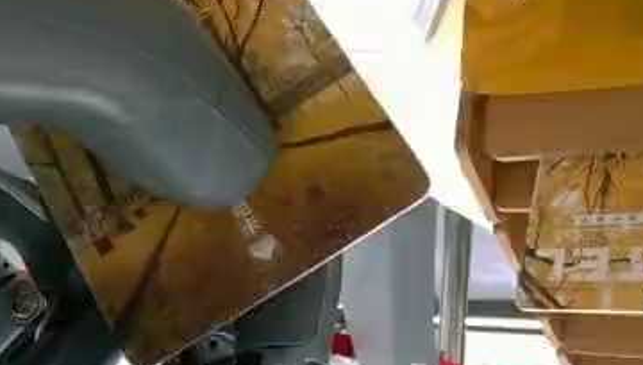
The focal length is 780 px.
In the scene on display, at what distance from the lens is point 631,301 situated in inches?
6.50

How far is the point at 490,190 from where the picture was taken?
215mm

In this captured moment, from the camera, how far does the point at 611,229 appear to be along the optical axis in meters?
0.176

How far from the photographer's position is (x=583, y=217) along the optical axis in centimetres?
18.2

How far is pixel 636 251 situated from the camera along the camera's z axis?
0.559 feet

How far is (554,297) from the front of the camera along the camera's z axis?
0.175 meters

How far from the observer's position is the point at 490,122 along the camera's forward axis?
0.205 metres
